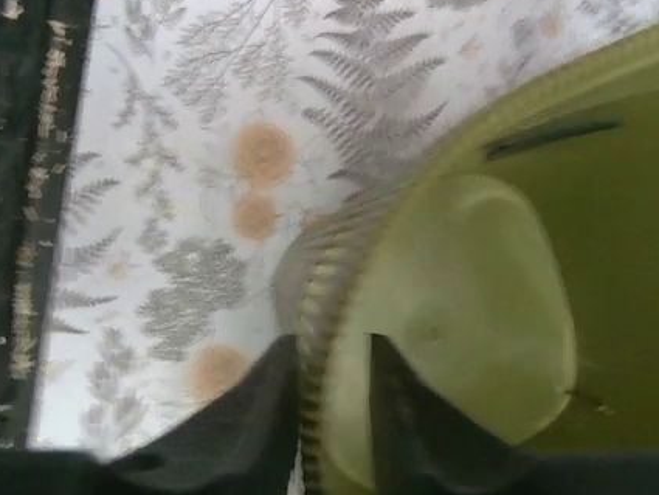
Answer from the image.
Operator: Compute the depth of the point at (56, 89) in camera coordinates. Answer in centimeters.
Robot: 37.9
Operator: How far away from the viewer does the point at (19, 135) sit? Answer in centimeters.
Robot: 37.4
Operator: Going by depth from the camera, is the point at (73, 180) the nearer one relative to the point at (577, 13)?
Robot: yes
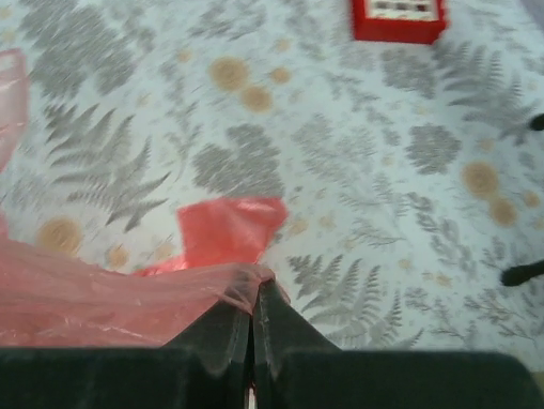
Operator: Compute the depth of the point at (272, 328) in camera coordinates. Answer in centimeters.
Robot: 9.0
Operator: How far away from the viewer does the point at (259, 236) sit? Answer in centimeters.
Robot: 40.3
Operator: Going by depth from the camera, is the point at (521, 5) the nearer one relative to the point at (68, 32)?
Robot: no
